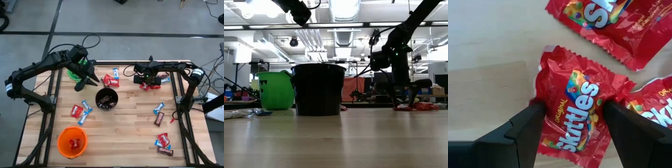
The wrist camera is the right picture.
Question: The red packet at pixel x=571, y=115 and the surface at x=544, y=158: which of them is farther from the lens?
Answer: the surface at x=544, y=158

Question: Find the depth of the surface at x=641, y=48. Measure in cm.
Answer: ~9.4 cm

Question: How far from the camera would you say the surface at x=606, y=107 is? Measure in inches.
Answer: ~3.9 in

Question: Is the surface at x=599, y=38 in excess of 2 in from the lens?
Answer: yep

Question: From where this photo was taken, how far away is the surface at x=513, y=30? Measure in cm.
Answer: ~9.4 cm

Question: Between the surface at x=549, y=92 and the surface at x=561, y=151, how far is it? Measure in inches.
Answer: ~1.9 in

